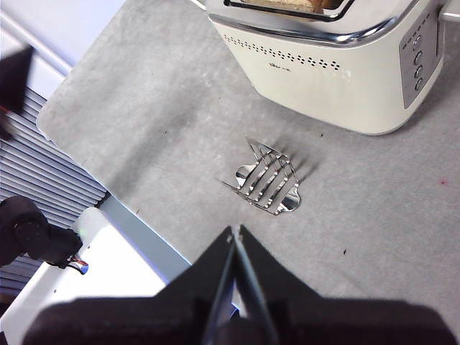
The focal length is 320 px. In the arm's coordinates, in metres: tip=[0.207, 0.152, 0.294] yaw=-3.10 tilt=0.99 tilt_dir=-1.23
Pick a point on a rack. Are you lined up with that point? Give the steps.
Rack: at (267, 182)
Spot straight below the gripper: (343, 331)
Error right in the picture ~ -0.071 m
Error up in the picture ~ 0.193 m
Picture right, in the arm's axes = (cos(yaw), sin(yaw)) = (cos(-3.10), sin(-3.10)) = (-0.999, -0.042)
Picture up, in the arm's axes = (-sin(yaw), cos(yaw)) = (0.042, -0.999)
Move = error right * picture right + error up * picture up = -0.071 * (-0.999, -0.042) + 0.193 * (0.042, -0.999) = (0.079, -0.190) m
New position = tip + move = (0.207, 0.152) + (0.079, -0.190) = (0.286, -0.038) m
Distance to move = sqrt(0.079**2 + (-0.190)**2) = 0.206 m
Lined up (within 0.02 m)? 0.206 >= 0.02, so no
